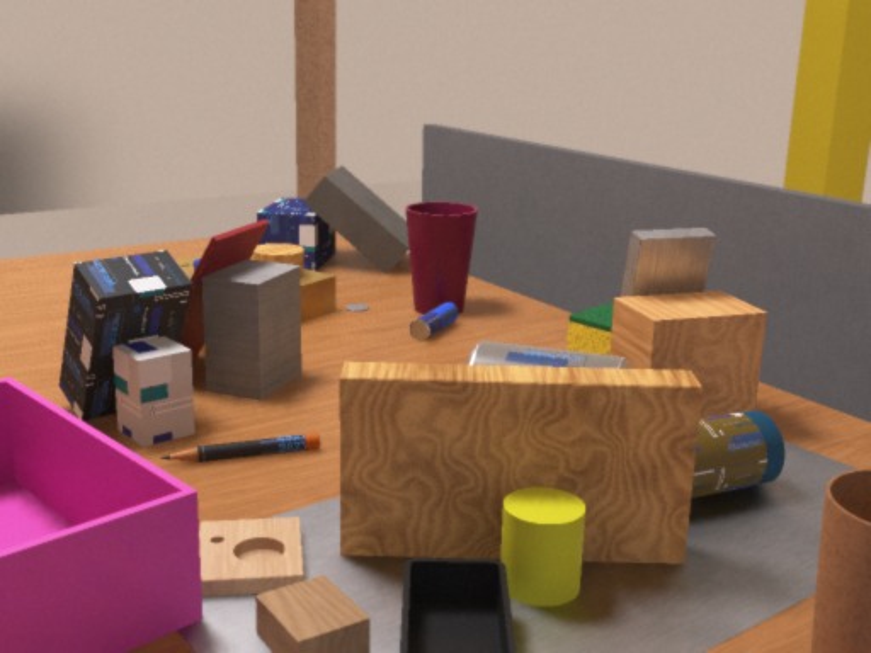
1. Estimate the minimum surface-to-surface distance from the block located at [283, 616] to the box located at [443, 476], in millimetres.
59
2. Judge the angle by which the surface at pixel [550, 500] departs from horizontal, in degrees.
0
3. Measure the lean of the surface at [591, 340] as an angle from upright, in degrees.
0
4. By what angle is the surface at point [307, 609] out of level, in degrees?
0
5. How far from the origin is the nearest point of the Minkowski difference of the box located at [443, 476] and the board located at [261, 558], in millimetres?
22
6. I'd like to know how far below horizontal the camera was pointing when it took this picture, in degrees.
17
